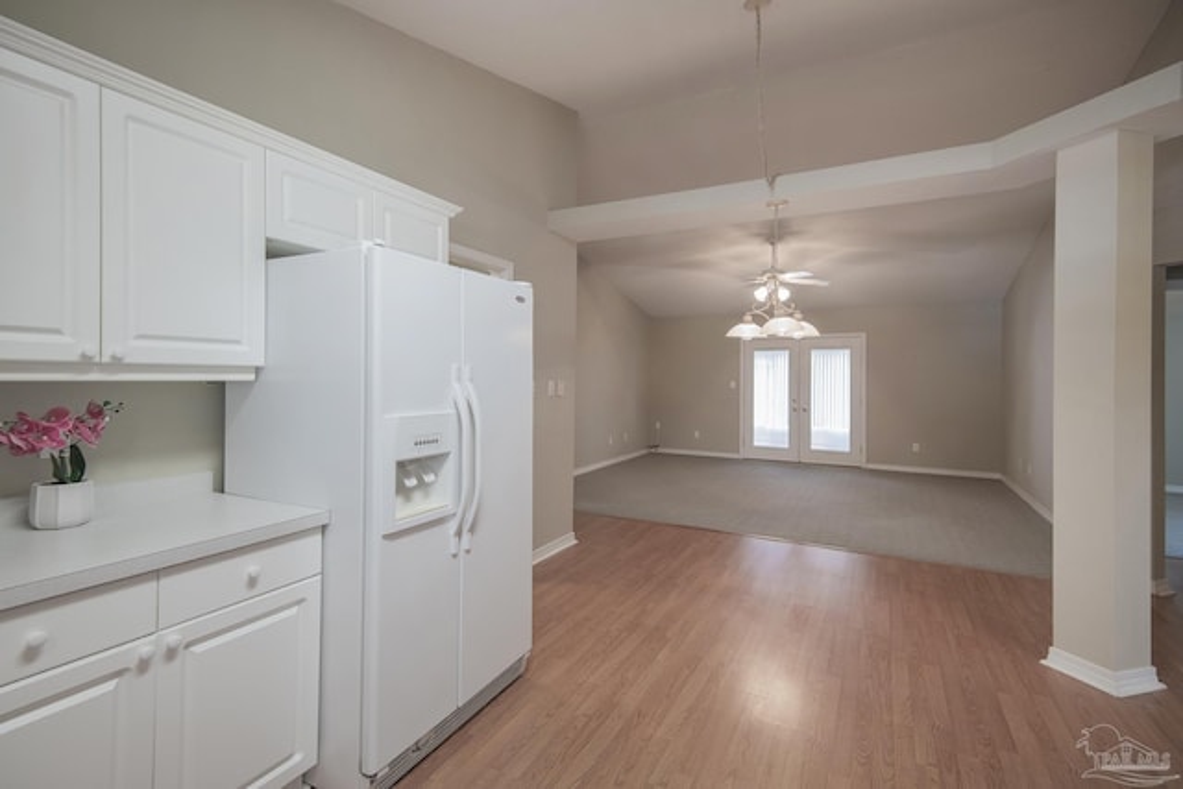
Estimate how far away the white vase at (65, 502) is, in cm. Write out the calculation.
Edges: (29, 504), (95, 504)
Actual size ≈ 18.1 cm
Size in pixels = 95 − 29 = 66 px
Focal length ≈ 510 px
Distance from the camera = focal length × actual size / size in pixels = 510 × 18.1 / 66 = 139.9 cm
